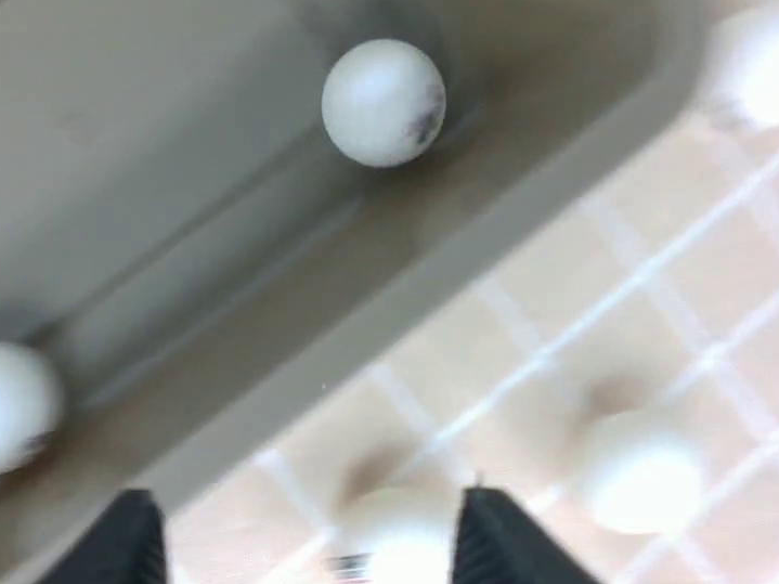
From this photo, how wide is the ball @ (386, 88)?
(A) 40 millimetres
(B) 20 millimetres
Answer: (A)
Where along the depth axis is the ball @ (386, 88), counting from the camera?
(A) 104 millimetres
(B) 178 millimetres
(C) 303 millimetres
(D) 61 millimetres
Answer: (C)
